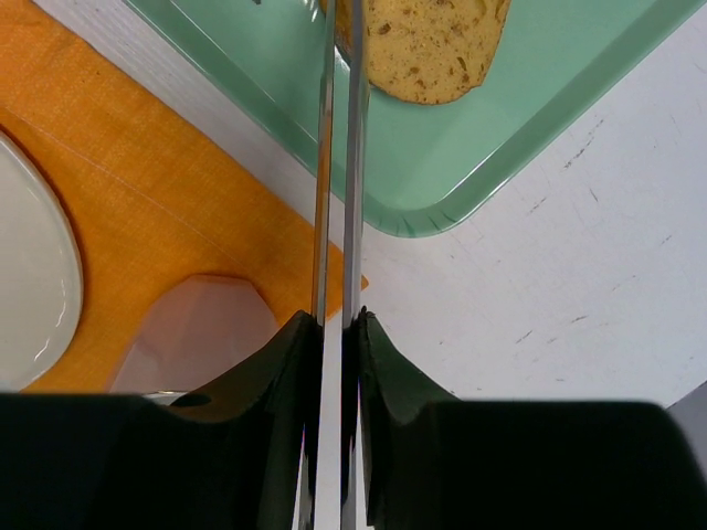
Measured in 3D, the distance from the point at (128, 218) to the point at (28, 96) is 6.7 centimetres.
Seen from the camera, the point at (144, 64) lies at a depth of 20.1 centimetres.
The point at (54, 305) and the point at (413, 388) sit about 23.5 centimetres from each other.
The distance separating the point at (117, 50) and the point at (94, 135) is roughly 4.0 centimetres.
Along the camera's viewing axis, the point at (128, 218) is 22.5 centimetres out.
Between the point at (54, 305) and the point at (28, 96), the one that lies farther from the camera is the point at (54, 305).
